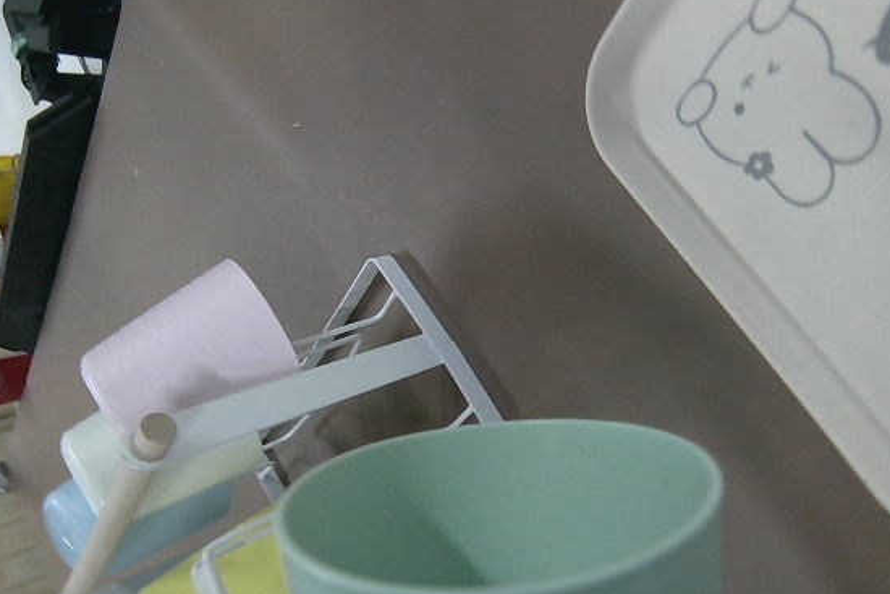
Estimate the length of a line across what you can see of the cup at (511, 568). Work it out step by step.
Actual size ≈ 8.0 cm
Edge pixels: (287, 568), (719, 568)
Size in the image = 719 − 287 = 432 px
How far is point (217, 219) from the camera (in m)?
0.550
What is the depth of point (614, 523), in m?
0.180
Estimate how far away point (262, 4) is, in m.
0.460
